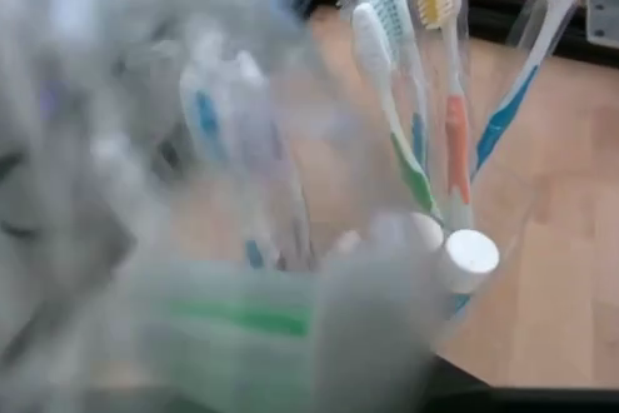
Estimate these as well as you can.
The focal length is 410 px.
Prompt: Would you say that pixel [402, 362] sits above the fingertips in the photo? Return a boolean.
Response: false

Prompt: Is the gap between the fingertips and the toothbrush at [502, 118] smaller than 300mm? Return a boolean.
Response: true

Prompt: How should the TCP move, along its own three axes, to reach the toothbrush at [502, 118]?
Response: right by 101mm, up by 39mm, forward by 106mm

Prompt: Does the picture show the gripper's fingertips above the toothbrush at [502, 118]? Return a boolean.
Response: false

